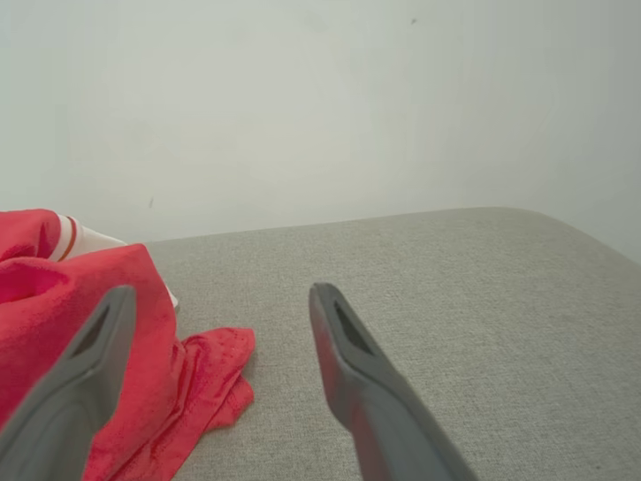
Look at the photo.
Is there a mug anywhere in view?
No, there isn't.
how far behind the point @ x=6, y=359, depth-wise, is pixel x=42, y=91?
around 394 mm
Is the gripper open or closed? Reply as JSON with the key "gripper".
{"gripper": "open"}
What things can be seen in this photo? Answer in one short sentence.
A crumpled red cloth, a white item with a red stripe partly behind it, a grey surface, a pale wall and two gripper fingers.
